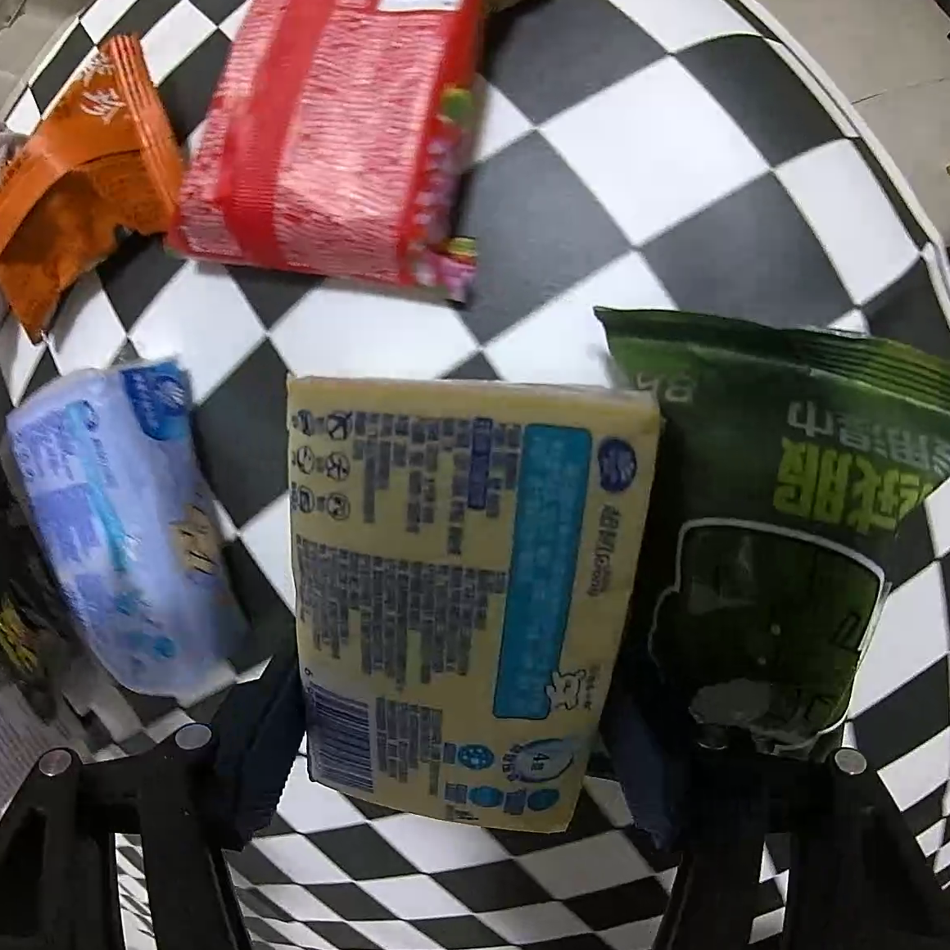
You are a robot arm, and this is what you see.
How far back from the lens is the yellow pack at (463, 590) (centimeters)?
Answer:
About 9 centimeters.
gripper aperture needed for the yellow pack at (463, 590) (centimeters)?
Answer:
About 6 centimeters.
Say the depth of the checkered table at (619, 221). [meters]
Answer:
About 0.10 meters.
